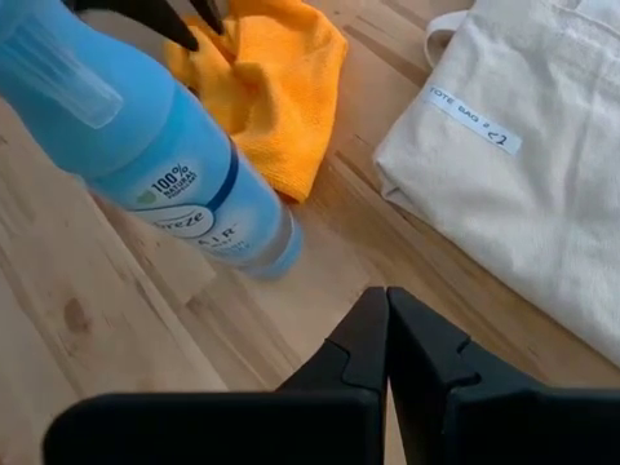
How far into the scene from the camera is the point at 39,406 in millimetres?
337

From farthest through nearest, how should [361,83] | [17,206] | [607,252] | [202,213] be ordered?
[17,206] > [361,83] > [607,252] > [202,213]

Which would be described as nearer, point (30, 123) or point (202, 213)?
point (30, 123)

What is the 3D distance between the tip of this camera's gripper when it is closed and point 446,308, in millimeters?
190

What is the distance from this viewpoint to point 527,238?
25.1 centimetres

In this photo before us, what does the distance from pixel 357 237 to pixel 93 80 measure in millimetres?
213

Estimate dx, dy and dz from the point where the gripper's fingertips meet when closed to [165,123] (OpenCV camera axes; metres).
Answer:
(-0.074, -0.059, 0.051)

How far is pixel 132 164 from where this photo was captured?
0.158 meters

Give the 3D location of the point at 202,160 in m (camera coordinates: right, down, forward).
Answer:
(-0.045, -0.030, 0.180)

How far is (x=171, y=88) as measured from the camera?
0.533 feet

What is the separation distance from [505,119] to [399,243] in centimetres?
11.1

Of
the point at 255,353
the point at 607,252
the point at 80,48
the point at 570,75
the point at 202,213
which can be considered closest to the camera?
the point at 80,48

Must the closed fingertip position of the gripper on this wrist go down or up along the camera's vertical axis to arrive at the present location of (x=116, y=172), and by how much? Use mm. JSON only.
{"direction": "up", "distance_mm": 41}

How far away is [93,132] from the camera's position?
0.138 meters

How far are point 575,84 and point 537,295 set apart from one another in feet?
0.450

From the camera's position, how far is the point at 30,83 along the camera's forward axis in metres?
0.124

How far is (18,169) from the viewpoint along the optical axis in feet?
1.381

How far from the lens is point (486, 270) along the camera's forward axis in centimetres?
28.0

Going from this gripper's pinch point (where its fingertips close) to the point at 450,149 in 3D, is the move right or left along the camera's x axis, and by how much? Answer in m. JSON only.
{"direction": "right", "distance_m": 0.073}

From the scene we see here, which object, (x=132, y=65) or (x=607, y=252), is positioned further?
(x=607, y=252)

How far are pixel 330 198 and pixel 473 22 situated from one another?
0.530ft

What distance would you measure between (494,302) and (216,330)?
0.658 ft

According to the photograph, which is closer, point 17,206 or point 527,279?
point 527,279

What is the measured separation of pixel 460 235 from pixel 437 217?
0.064ft

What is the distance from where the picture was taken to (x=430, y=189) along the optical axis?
27.4cm

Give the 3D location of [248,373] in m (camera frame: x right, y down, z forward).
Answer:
(-0.043, 0.101, 0.303)

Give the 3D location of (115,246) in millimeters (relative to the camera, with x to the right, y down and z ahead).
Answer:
(-161, 11, 366)
